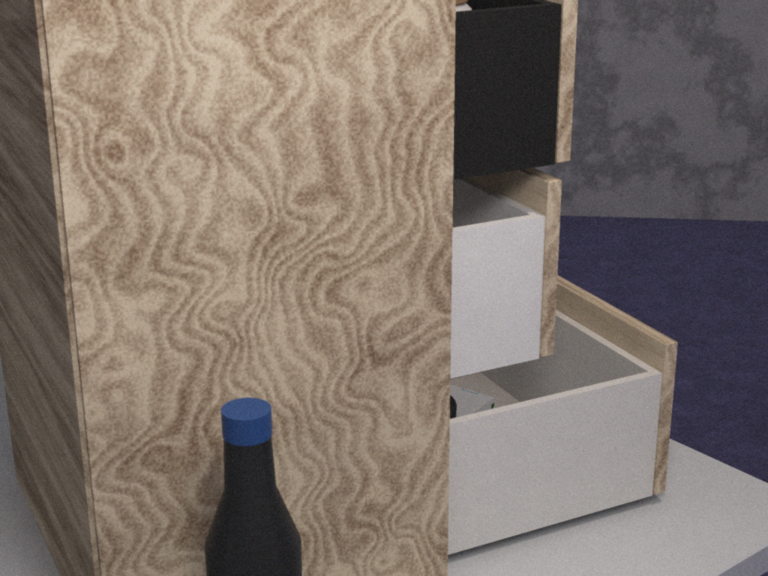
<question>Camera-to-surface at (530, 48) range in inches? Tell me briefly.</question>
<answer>That's 34.7 inches.</answer>
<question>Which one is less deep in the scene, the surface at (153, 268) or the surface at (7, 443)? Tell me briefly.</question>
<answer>The surface at (153, 268), it seems.</answer>
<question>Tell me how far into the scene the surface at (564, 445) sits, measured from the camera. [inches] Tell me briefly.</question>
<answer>Roughly 40.1 inches from the viewpoint.</answer>
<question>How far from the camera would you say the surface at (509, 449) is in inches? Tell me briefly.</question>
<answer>It's 39.1 inches away.</answer>
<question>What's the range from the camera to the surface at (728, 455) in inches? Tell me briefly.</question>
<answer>Around 96.3 inches.</answer>
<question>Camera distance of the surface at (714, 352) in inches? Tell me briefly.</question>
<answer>It's about 114.0 inches away.</answer>
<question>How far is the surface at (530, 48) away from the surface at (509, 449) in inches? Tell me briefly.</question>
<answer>My estimate is 12.4 inches.</answer>
